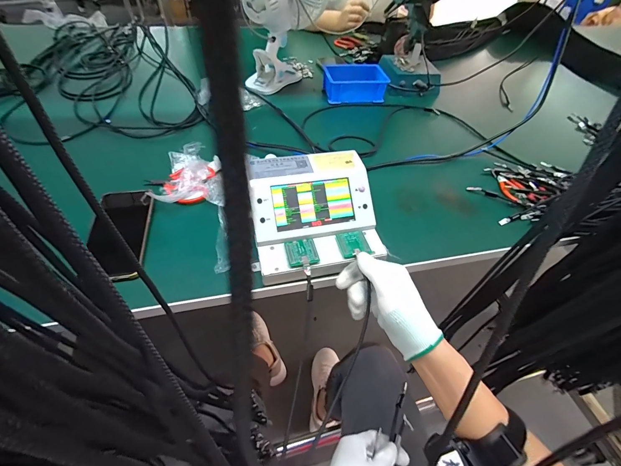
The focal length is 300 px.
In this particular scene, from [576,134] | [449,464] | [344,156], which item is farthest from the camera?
[576,134]

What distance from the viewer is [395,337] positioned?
1.149 feet

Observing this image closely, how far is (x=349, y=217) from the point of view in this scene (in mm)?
427

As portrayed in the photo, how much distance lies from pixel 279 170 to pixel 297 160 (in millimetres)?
37

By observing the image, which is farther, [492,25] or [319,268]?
[492,25]

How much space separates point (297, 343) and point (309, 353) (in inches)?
2.21

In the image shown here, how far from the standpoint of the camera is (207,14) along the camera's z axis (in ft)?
4.815

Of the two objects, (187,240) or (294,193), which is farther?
(187,240)

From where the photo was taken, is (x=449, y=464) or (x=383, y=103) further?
(x=383, y=103)

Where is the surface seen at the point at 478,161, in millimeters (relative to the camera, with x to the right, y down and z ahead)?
(326, -139, 588)

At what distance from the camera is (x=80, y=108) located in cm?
61.5

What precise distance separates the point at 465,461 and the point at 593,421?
0.904 metres

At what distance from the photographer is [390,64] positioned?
2.564 feet

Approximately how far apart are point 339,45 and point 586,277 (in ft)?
2.898

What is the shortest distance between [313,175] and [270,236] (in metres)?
0.104

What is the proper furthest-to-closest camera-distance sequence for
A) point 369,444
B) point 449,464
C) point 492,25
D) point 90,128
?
point 492,25 > point 90,128 > point 369,444 > point 449,464

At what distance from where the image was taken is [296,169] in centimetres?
41.9

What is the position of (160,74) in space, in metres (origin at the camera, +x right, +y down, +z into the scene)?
(-0.368, -0.388, 0.742)

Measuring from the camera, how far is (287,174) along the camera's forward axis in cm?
41.3

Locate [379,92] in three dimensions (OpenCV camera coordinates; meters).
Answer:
(0.164, -0.335, 0.721)

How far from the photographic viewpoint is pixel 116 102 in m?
0.641

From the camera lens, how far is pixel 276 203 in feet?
1.340

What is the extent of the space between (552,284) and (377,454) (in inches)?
16.99
